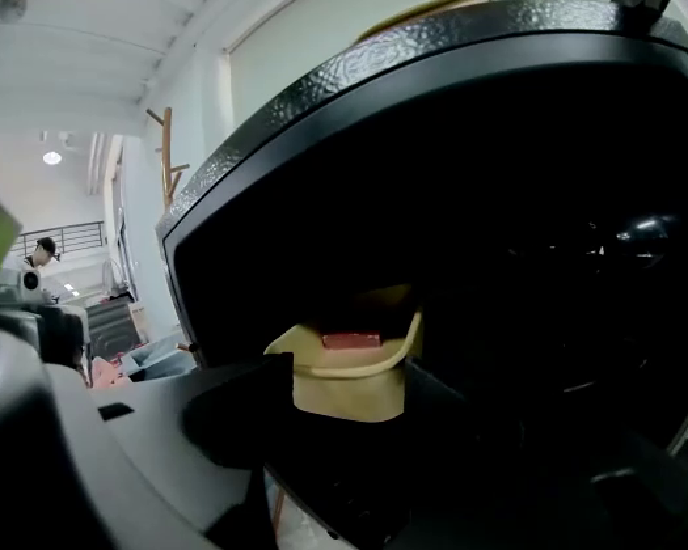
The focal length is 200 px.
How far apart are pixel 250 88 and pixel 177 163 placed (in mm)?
637

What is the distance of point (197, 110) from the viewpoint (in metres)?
0.74

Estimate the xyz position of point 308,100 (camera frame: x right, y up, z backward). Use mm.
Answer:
(-13, 61, -54)

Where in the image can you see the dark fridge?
(492, 143)

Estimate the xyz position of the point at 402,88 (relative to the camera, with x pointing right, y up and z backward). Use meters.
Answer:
(0.017, 0.055, -0.043)

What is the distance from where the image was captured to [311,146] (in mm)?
60

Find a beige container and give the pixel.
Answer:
[350,383]

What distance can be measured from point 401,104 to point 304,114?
3.4 centimetres

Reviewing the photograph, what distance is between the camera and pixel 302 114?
0.06 meters

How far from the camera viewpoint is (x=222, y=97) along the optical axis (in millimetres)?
809

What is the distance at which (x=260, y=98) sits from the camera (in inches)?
30.76

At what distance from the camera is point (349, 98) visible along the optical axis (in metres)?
0.05

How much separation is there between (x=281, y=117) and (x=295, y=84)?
1.4 centimetres

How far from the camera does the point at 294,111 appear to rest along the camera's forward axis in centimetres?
5.8

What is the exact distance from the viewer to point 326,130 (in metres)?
0.06
